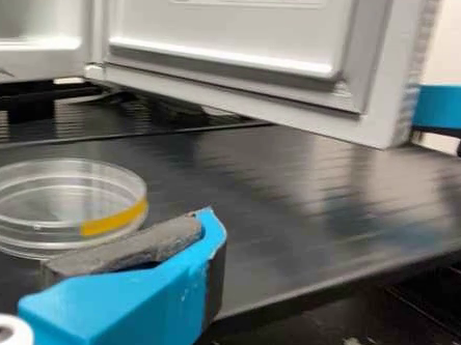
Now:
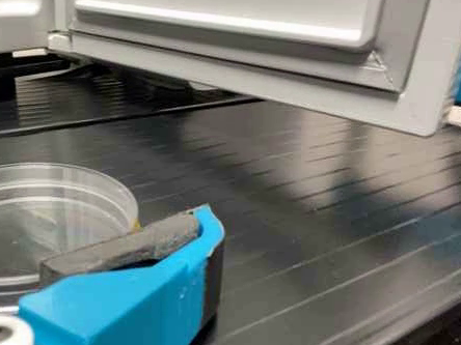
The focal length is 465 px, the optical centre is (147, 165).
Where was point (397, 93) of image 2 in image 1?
[359, 115]
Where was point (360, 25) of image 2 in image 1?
[331, 61]
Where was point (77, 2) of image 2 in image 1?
[111, 39]
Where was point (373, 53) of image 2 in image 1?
[341, 83]
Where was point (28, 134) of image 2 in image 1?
[64, 143]
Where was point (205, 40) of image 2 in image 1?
[212, 72]
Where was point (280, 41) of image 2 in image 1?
[271, 73]
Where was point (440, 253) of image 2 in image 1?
[385, 238]
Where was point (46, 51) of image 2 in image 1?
[83, 79]
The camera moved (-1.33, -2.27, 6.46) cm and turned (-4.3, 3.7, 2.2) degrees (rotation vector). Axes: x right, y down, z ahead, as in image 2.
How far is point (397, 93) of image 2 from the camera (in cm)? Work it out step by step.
In image 1: (359, 115)
Lens distortion: small
Corrected for the turn = (359, 115) rotated by (4.3, -3.7, -2.2) degrees = (323, 74)
Disparity in x = 323 - 397 = -74 px
Pixels from centre = 323 - 147 = 176 px
Depth = (focal length * move right - pixels from centre * move ahead) / disparity = (465 * (-1.33) - 176 * 6.46) / (-74) = (-618.45 - 1136.96) / (-74) = -1755.41 / (-74) = 23.7 cm
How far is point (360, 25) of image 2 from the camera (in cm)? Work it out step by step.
In image 1: (331, 61)
Lens distortion: small
Corrected for the turn = (331, 61) rotated by (4.3, -3.7, -2.2) degrees = (296, 20)
Disparity in x = 296 - 360 = -64 px
Pixels from centre = 296 - 147 = 149 px
Depth = (focal length * move right - pixels from centre * move ahead) / disparity = (465 * (-1.33) - 149 * 6.46) / (-64) = (-618.45 - 962.54) / (-64) = -1580.99 / (-64) = 24.7 cm
